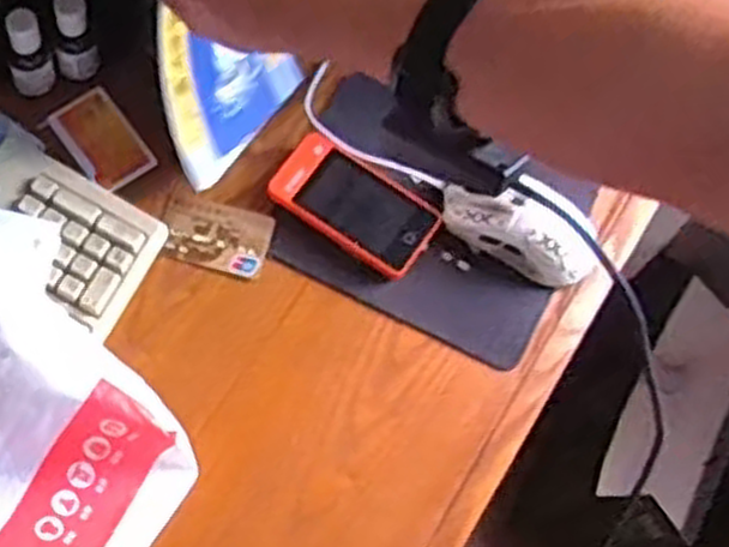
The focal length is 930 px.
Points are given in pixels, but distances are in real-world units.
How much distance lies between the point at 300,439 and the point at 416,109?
314 millimetres

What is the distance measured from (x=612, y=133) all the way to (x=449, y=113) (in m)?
0.08

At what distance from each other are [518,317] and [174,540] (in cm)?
31.6

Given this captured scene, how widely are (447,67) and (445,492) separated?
1.175ft

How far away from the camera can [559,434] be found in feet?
4.40

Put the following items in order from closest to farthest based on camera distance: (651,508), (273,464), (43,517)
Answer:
(43,517) < (273,464) < (651,508)

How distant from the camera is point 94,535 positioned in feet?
1.85

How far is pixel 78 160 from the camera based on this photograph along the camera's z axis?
2.415 ft

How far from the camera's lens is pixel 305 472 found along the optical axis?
683 millimetres

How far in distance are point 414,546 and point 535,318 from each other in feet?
0.66

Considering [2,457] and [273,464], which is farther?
[273,464]

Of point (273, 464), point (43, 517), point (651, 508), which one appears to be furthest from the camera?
point (651, 508)

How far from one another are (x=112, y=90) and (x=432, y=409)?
363 millimetres

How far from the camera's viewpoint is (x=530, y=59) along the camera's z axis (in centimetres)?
40.8

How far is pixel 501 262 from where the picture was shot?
763 mm

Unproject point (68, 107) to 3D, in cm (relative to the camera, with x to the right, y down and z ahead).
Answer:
(-24.3, -13.7, 74.9)

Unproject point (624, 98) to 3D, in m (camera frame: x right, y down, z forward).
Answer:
(0.092, -0.063, 0.389)

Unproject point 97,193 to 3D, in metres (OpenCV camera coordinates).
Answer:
(-0.203, -0.062, 0.693)

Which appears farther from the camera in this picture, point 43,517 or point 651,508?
point 651,508

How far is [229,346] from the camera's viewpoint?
2.290ft

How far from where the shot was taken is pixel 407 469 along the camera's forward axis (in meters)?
0.70

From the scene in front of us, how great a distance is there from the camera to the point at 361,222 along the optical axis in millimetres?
743

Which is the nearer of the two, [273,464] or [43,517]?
[43,517]
